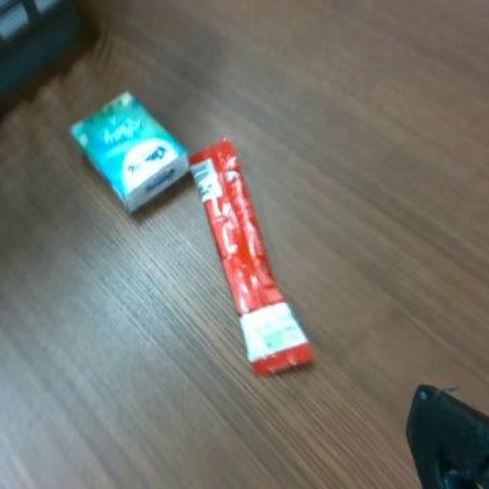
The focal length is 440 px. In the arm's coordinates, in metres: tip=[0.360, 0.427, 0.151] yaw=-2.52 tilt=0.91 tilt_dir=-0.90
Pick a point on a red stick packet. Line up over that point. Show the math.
Red stick packet: at (277, 347)
Going straight down, the gripper lands at: (218, 444)
Offset right in the image ≈ 0.034 m
Offset up in the image ≈ 0.049 m
Image right, in the arm's axes = (cos(yaw), sin(yaw)) = (cos(-2.52), sin(-2.52)) = (-0.813, -0.582)
Image up, in the arm's axes = (-sin(yaw), cos(yaw)) = (0.582, -0.813)
Move = offset right × image right + offset up × image up = 0.034 × (-0.813, -0.582) + 0.049 × (0.582, -0.813) = (0.001, -0.060) m
Target = tip + move = (0.360, 0.427) + (0.001, -0.060) = (0.361, 0.367) m
Distance to move = √(0.001² + (-0.060)²) = 0.060 m
Already lined up (within 0.02 m)? 0.060 ≥ 0.02, so no
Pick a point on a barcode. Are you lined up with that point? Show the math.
Barcode: at (205, 178)
Going straight down, the gripper lands at: (218, 444)
Offset right in the image ≈ -0.006 m
Offset up in the image ≈ 0.164 m
Image right, in the arm's axes = (cos(yaw), sin(yaw)) = (cos(-2.52), sin(-2.52)) = (-0.813, -0.582)
Image up, in the arm's axes = (-sin(yaw), cos(yaw)) = (0.582, -0.813)
Move = offset right × image right + offset up × image up = -0.006 × (-0.813, -0.582) + 0.164 × (0.582, -0.813) = (0.100, -0.130) m
Target = tip + move = (0.360, 0.427) + (0.100, -0.130) = (0.460, 0.297) m
Distance to move = √(0.100² + (-0.130)²) = 0.164 m
Lined up (within 0.02 m)? 0.164 ≥ 0.02, so no
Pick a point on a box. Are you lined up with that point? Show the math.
Box: at (136, 154)
Going straight down, the gripper lands at: (218, 444)
Offset right in the image ≈ -0.049 m
Offset up in the image ≈ 0.172 m
Image right, in the arm's axes = (cos(yaw), sin(yaw)) = (cos(-2.52), sin(-2.52)) = (-0.813, -0.582)
Image up, in the arm's axes = (-sin(yaw), cos(yaw)) = (0.582, -0.813)
Move = offset right × image right + offset up × image up = -0.049 × (-0.813, -0.582) + 0.172 × (0.582, -0.813) = (0.140, -0.111) m
Target = tip + move = (0.360, 0.427) + (0.140, -0.111) = (0.500, 0.316) m
Distance to move = √(0.140² + (-0.111)²) = 0.179 m
Lined up (within 0.02 m)? 0.179 ≥ 0.02, so no
